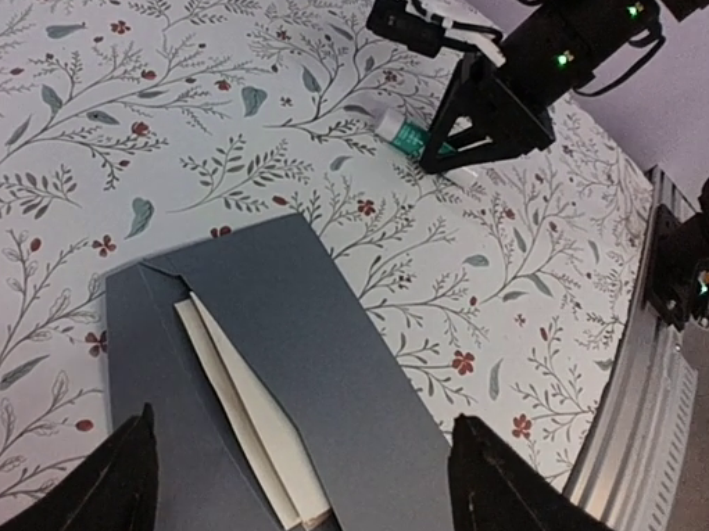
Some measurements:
How much does the wrist need to advance for the fingertips to be even with the envelope at (271, 286)?
A) 0.614 meters
B) 0.072 meters
C) 0.148 meters
D) 0.301 meters
Answer: C
In this wrist-cam shot, is the envelope at (271, 286) on the left or the right side of the fingers?
A) left
B) right
Answer: A
